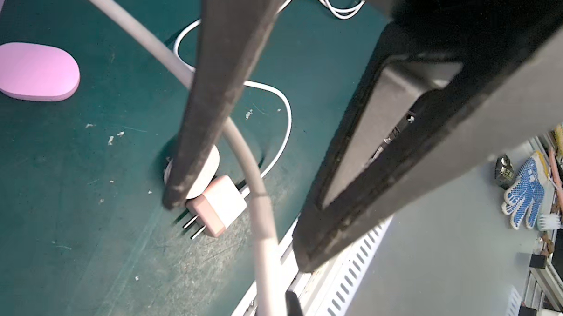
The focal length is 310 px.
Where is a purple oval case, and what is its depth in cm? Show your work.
Position in the image: (35, 72)
Endpoints: (30, 100), (35, 44)
Size in pixels = sqrt((35 - 30)**2 + (100 - 44)**2) = 56 px
Real size ~ 4.2 cm
Distance from the camera = focal length * real size / size in pixels = 310 * 4.2 / 56 = 23.2 cm
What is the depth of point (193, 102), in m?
0.07
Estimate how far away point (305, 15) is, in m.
0.43
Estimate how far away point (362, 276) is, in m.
0.42
